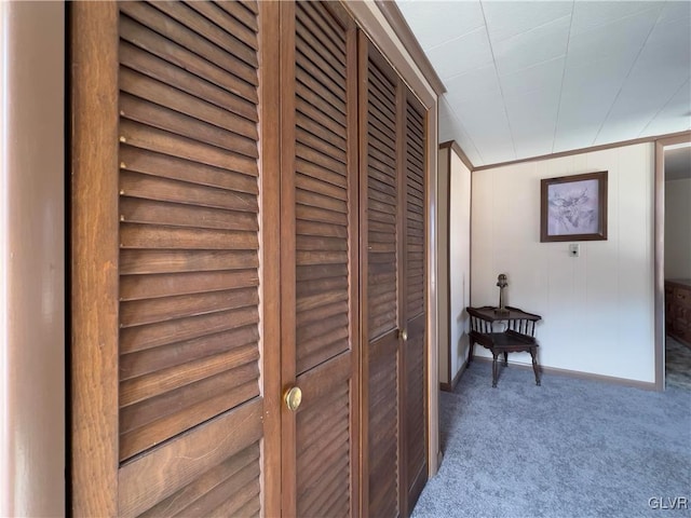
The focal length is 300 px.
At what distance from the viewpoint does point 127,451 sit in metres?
0.44

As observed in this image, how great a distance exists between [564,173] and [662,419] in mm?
2219

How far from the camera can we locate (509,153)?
9.84ft

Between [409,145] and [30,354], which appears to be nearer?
[30,354]

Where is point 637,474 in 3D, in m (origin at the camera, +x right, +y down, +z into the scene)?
(1.65, 1.22, 1.69)

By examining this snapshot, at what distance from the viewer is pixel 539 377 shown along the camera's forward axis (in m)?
2.85

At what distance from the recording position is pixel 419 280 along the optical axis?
155 centimetres

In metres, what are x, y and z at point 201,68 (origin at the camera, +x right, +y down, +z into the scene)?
(-0.26, -0.34, 0.53)

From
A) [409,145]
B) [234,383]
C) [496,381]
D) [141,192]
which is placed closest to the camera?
[141,192]

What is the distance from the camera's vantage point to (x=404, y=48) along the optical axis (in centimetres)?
134

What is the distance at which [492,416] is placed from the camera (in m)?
2.29

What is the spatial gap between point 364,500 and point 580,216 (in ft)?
10.6

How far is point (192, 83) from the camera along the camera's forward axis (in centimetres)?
52

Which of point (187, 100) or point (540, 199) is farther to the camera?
point (540, 199)

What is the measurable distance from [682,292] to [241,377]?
214 inches

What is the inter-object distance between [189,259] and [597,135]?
338 cm

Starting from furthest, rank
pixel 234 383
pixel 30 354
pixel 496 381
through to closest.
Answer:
pixel 496 381 > pixel 234 383 > pixel 30 354

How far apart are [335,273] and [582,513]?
69.0 inches

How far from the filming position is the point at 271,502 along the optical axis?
0.66 meters

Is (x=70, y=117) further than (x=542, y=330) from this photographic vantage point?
No

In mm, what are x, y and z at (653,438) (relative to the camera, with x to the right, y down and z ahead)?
(2068, 1206, 2004)

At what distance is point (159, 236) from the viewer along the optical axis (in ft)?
1.57

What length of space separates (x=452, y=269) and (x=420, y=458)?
5.47ft
